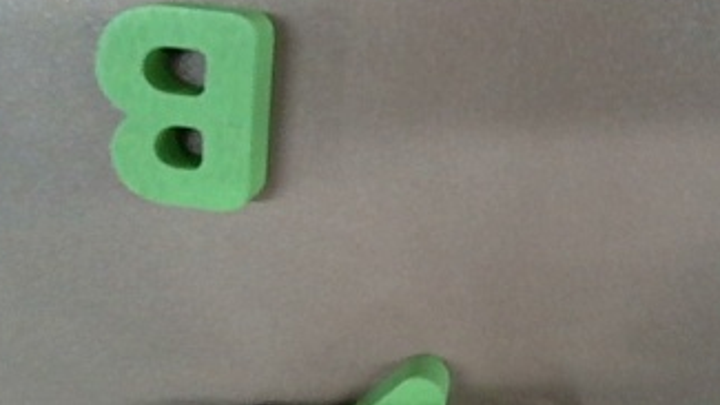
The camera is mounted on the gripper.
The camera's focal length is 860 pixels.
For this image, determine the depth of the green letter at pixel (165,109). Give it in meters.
About 0.131 m.
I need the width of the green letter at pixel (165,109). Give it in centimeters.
About 2.4 cm.
